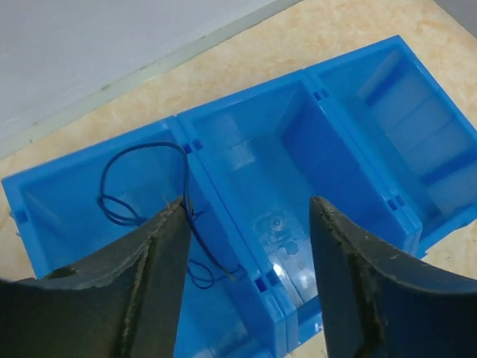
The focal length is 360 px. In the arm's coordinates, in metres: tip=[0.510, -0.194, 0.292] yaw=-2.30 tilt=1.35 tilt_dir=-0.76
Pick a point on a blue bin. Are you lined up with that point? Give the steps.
Blue bin: pixel (233, 321)
Going straight down, the gripper lands at: (215, 289)
Error right in the image ≈ 0.020 m
Error up in the image ≈ -0.032 m
Image right, in the arm's axes = (cos(yaw), sin(yaw)) = (cos(-2.30), sin(-2.30)) = (-0.666, -0.746)
Image up, in the arm's axes = (-sin(yaw), cos(yaw)) = (0.746, -0.666)
Move = error right * image right + error up * image up = 0.020 * (-0.666, -0.746) + (-0.032) * (0.746, -0.666) = (-0.037, 0.006) m
Goal = tip + move = (0.510, -0.194) + (-0.037, 0.006) = (0.473, -0.188) m
Distance to move = sqrt((-0.037)^2 + 0.006^2) = 0.037 m
Lined up (within 0.02 m)? 0.037 >= 0.02, so no
